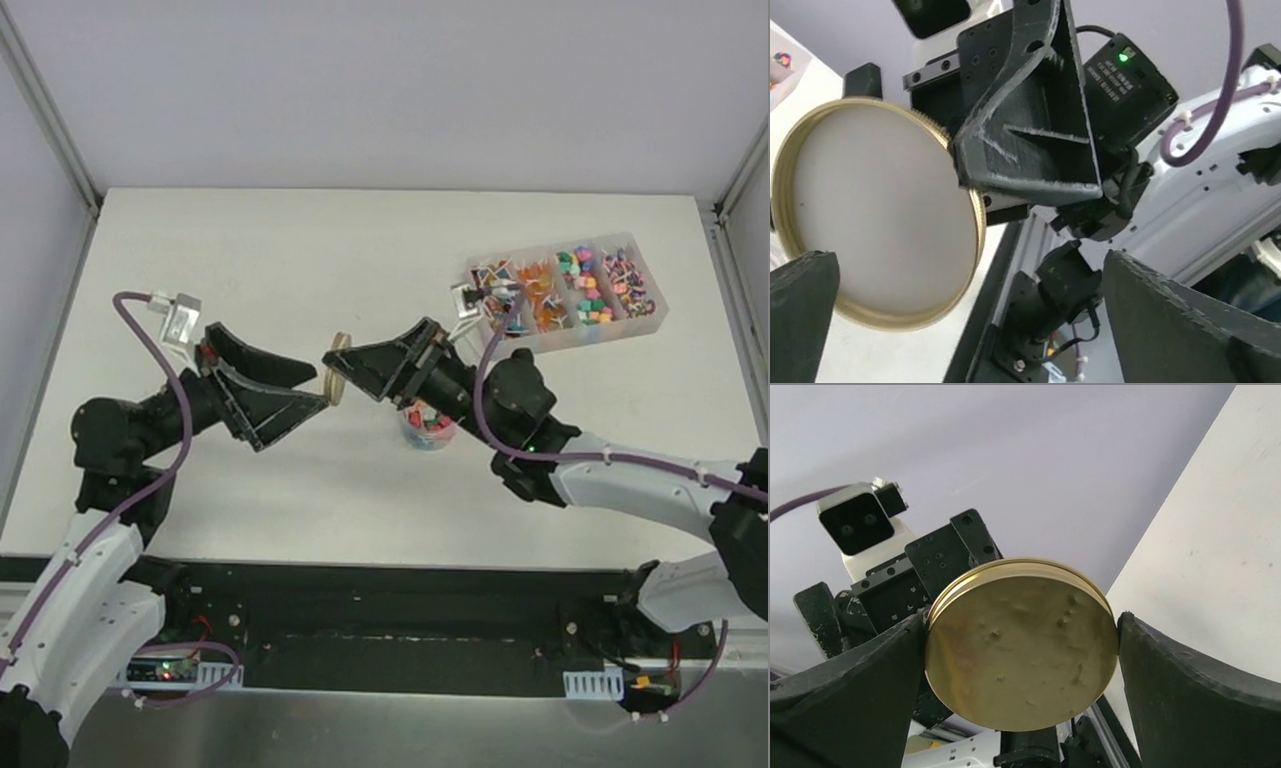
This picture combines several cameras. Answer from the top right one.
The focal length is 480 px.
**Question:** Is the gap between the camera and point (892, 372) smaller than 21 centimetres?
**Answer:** No

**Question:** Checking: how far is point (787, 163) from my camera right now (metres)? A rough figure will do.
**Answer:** The depth is 0.17 metres.

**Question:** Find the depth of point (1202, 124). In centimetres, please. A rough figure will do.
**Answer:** 42 centimetres or so.

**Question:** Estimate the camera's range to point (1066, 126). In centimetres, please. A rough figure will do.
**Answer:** Point (1066, 126) sits about 22 centimetres away.

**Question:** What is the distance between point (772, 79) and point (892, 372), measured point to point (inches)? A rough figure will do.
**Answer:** Straight line: 16 inches.

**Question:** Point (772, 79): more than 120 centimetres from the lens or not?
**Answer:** No

